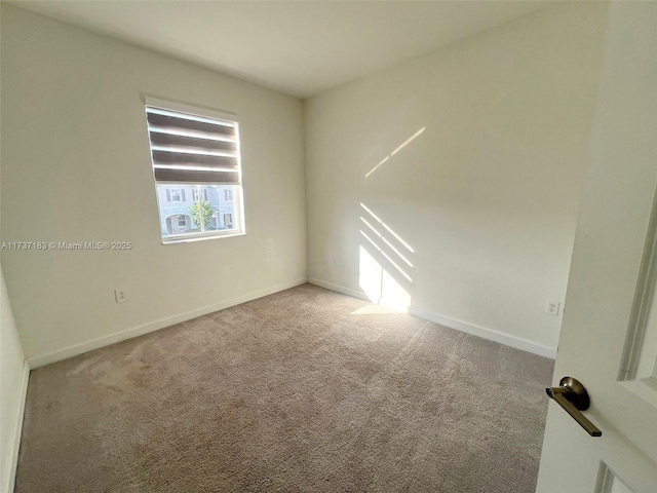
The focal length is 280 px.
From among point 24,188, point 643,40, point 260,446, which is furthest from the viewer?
point 24,188

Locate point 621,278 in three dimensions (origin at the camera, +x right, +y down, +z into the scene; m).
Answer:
(0.51, 0.06, 0.48)

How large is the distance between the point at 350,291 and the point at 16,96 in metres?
3.49

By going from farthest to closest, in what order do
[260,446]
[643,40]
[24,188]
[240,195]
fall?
[240,195]
[24,188]
[260,446]
[643,40]

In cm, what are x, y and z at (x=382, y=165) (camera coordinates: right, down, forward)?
(61, -91, 310)

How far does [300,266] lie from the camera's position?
415cm

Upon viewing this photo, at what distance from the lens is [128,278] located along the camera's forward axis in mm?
2582

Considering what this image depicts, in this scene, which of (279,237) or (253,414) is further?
(279,237)

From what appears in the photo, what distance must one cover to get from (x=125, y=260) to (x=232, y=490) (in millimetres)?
2158

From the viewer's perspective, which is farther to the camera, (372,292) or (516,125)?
(372,292)

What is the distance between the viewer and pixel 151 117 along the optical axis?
2.59 m

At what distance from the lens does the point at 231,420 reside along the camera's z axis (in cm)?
167

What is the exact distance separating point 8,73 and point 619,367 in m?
3.40

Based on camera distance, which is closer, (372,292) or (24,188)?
(24,188)

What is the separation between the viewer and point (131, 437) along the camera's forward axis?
1.56m

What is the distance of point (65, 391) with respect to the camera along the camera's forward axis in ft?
6.34

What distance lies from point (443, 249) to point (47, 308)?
11.4 feet

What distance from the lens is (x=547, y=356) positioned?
2252mm

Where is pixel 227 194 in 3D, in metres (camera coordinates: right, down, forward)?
(-1.21, -0.62, 3.30)

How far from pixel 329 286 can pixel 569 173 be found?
286 cm

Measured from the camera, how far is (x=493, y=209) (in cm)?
239

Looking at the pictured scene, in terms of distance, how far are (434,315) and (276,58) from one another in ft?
9.86

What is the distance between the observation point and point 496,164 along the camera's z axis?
2324 millimetres
